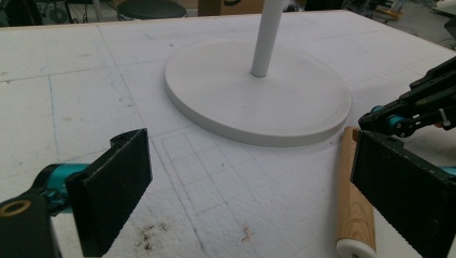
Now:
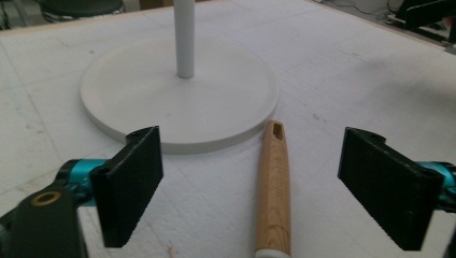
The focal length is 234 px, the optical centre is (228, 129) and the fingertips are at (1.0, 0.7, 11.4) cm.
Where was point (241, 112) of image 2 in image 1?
[314, 115]
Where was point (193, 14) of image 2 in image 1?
[278, 21]
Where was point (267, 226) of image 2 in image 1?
[351, 219]
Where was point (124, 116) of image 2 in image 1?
[203, 102]
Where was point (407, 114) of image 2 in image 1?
out of view
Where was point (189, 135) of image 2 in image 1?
[265, 128]
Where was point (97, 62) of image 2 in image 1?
[177, 54]
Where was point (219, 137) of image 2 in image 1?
[294, 134]
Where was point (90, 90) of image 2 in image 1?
[173, 76]
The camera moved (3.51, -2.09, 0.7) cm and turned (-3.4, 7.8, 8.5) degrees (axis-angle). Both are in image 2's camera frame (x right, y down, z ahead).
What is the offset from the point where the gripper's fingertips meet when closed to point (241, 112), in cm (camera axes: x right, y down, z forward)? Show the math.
Same point in image 1: (314, 115)
Lens distortion: small
Corrected for the turn = (314, 115) rotated by (3.4, -7.8, -8.5) degrees = (276, 92)
Parallax in x = 276 - 241 = 35 px
Pixels from centre = 276 - 228 = 48 px
Depth = (focal length · move right - pixels from centre · move ahead) / parallax = (234 · 3.51 - 48 · 0.7) / 35 = (821.34 - 33.6) / 35 = 787.74 / 35 = 22.5 cm
Right of the camera = (x - centre x) · depth / focal length = (241 - 228) · 22.5 / 234 = 1.2 cm
Down from the camera = (y - centre y) · depth / focal length = (112 - 129) · 22.5 / 234 = -1.6 cm
From the fingertips = (right, down, depth) - fingertips = (1.2, -1.6, 22.5) - (1.0, 0.7, 11.4) = (0.2, -2.3, 11.1) cm
Between the fingers? no
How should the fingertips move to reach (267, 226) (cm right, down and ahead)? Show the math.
Same point in image 1: (351, 219)
Lens distortion: small
Corrected for the turn = (351, 219) rotated by (3.4, -7.8, -8.5) degrees = (321, 183)
Parallax in x = 321 - 267 = 54 px
Pixels from centre = 321 - 228 = 93 px
Depth = (focal length · move right - pixels from centre · move ahead) / parallax = (234 · 3.51 - 93 · 0.7) / 54 = (821.34 - 65.1) / 54 = 756.24 / 54 = 14.0 cm
Right of the camera = (x - centre x) · depth / focal length = (267 - 228) · 14.0 / 234 = 2.3 cm
Down from the camera = (y - centre y) · depth / focal length = (226 - 129) · 14.0 / 234 = 5.8 cm
From the fingertips = (right, down, depth) - fingertips = (2.3, 5.8, 14.0) - (1.0, 0.7, 11.4) = (1.3, 5.1, 2.6) cm
Between the fingers? no
